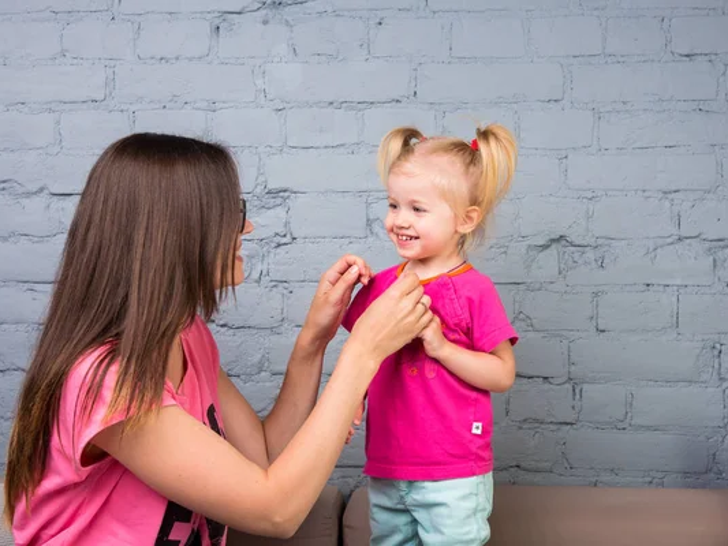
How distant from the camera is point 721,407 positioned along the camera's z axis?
6.98 feet

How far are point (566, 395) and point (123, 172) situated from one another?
125 cm

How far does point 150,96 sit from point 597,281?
1.18 metres

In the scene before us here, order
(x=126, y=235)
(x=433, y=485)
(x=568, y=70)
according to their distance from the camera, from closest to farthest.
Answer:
(x=126, y=235) < (x=433, y=485) < (x=568, y=70)

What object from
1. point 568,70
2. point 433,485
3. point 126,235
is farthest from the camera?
point 568,70

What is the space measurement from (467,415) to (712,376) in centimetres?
82

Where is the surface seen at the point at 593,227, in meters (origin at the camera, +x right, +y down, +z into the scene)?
(0.55, -0.11, 2.10)

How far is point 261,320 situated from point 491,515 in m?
0.73

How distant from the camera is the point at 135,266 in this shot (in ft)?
4.35

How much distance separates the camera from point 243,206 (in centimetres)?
147

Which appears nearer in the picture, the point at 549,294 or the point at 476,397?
the point at 476,397

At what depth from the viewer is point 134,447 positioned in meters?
1.29

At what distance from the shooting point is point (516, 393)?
7.07ft

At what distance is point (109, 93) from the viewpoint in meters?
2.17

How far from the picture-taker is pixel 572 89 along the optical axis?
82.5 inches

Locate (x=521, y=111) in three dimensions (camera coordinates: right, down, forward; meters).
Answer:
(0.38, -0.39, 2.10)

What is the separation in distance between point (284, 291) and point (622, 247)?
823 millimetres

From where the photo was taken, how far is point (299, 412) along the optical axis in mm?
1776

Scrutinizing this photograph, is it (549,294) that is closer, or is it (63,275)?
(63,275)

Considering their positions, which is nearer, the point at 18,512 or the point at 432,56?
the point at 18,512

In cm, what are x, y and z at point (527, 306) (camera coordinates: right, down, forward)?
(40, 8, 212)

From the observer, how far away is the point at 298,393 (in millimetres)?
1776

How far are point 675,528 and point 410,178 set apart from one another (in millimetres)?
918
